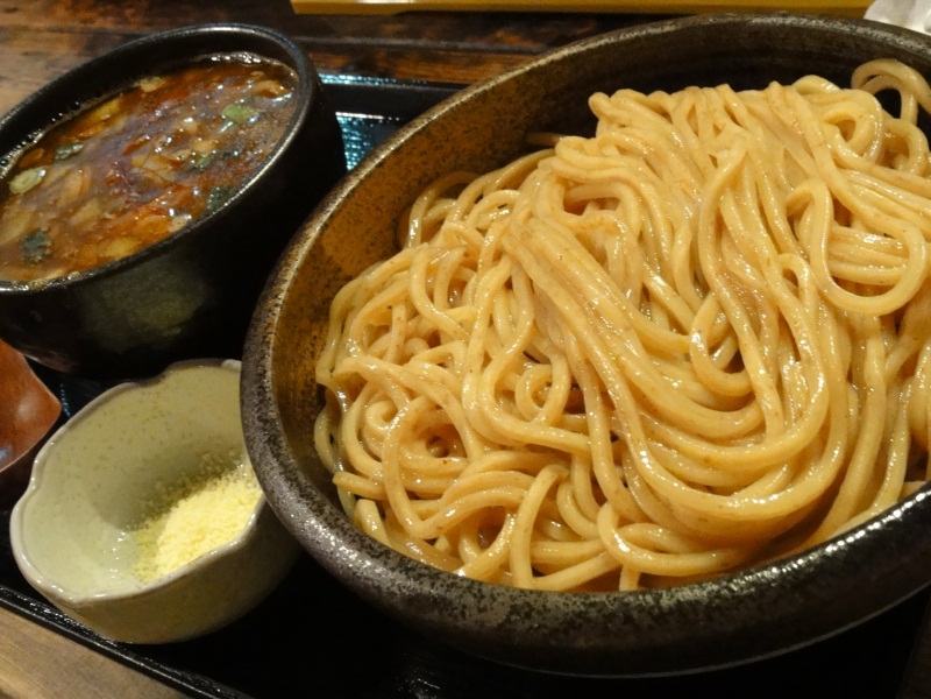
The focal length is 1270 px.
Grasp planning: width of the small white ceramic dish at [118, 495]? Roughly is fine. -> 78 mm
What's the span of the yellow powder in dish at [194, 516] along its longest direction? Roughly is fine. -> 44 mm
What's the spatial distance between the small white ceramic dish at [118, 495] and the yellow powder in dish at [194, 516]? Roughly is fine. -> 29 mm
